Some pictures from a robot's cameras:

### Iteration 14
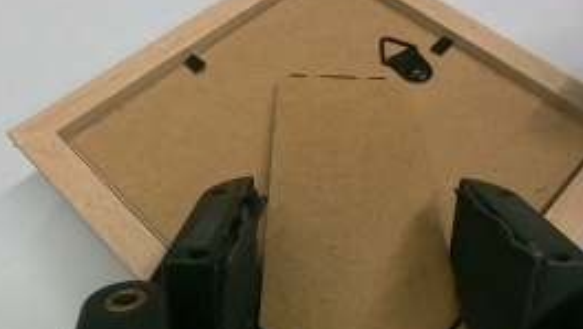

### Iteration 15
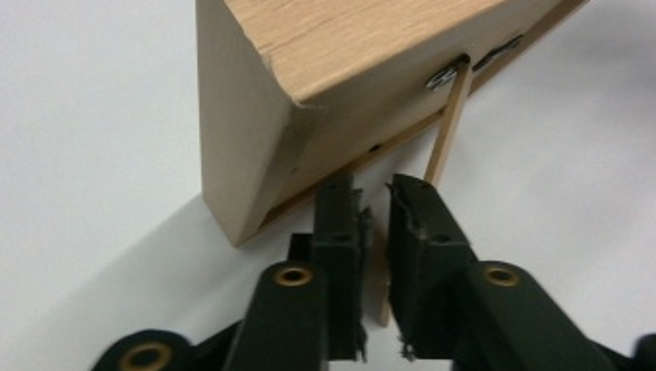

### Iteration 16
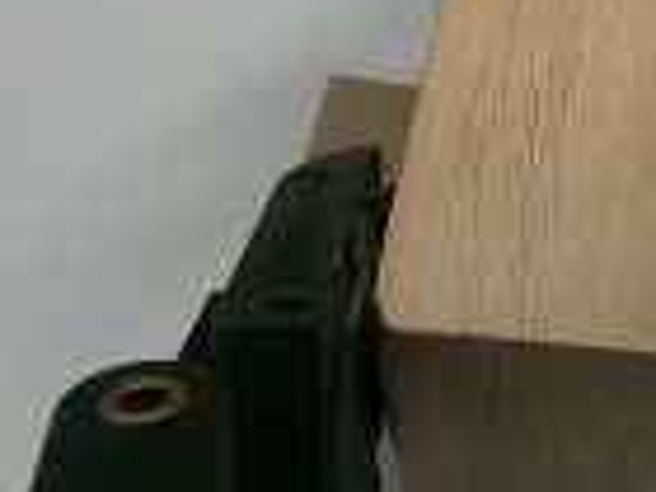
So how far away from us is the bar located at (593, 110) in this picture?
8 cm
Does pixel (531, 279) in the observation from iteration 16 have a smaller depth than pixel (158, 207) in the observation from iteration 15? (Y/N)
Y
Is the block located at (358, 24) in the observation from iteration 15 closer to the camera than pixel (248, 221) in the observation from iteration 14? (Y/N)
Y
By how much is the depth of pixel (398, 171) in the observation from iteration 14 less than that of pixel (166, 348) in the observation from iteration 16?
11 cm
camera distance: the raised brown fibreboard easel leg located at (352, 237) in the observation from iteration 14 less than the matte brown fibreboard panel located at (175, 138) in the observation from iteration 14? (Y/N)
Y
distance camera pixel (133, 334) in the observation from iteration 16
22 cm
